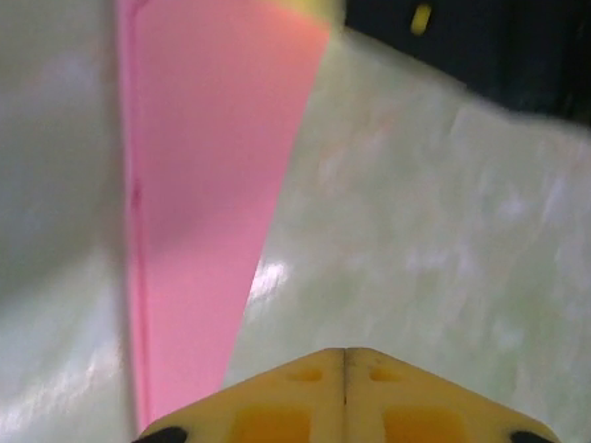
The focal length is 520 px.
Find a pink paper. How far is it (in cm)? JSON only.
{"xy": [217, 65], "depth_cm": 13.0}
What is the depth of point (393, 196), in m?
0.17
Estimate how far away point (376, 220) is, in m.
0.17
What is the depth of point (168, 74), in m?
0.12
